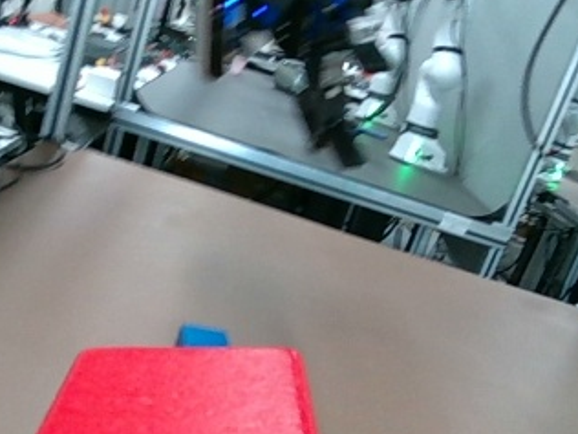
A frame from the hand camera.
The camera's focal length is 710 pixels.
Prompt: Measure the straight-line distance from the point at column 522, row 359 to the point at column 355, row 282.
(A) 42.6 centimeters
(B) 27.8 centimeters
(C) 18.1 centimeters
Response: (B) 27.8 centimeters

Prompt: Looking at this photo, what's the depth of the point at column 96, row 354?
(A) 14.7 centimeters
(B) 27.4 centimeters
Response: (A) 14.7 centimeters

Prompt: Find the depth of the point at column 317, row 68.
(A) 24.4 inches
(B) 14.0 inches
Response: (A) 24.4 inches

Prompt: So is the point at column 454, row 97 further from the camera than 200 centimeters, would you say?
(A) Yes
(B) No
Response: (A) Yes

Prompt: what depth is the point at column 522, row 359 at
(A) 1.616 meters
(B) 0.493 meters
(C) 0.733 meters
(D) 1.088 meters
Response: (D) 1.088 meters

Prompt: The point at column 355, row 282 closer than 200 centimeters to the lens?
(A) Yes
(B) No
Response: (A) Yes

